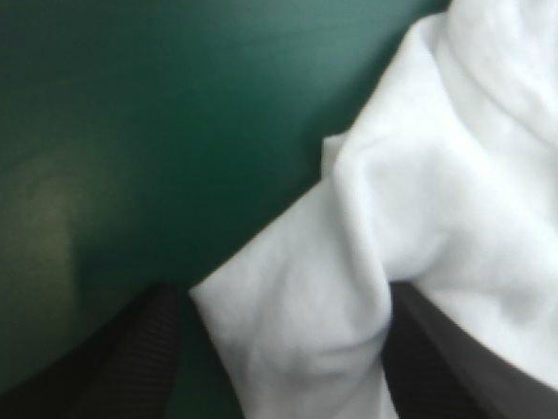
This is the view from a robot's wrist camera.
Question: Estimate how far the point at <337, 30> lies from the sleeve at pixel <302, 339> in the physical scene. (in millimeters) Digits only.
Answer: 70

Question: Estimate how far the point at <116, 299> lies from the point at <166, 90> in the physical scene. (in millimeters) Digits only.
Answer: 52

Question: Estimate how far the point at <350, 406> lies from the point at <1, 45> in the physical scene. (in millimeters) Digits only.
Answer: 119

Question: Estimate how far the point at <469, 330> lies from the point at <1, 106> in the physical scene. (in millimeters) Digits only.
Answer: 123

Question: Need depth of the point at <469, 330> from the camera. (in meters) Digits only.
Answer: 0.12

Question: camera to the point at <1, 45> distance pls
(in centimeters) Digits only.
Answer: 10

